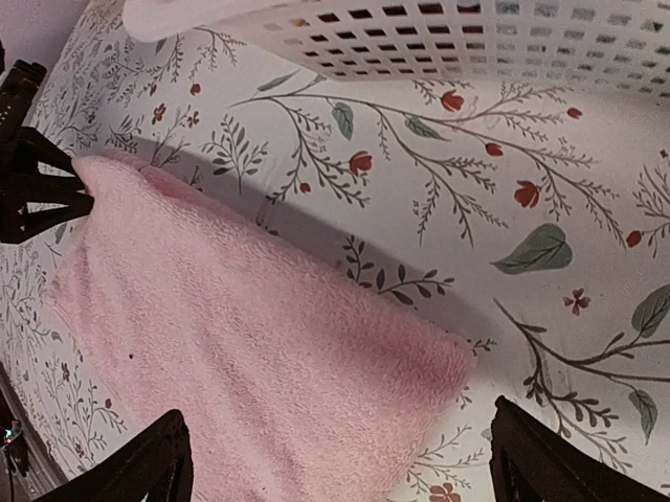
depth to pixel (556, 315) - 12.4 cm.
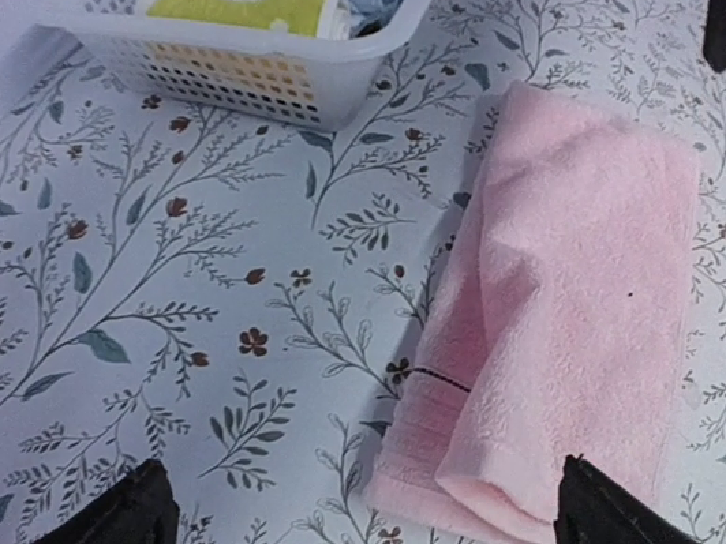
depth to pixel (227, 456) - 21.9 cm.
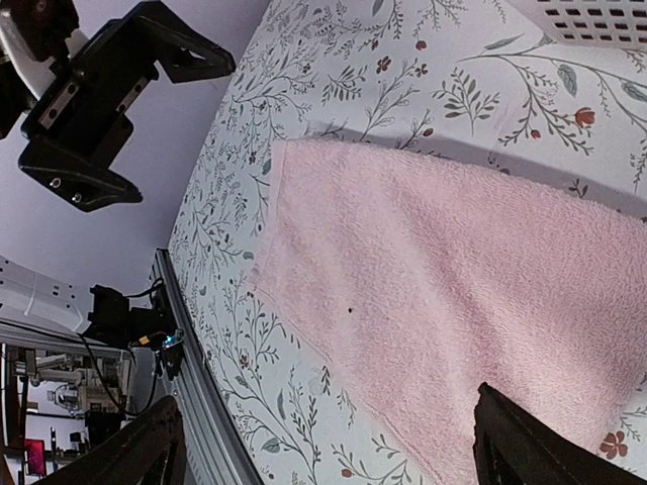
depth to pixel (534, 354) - 13.2 cm.
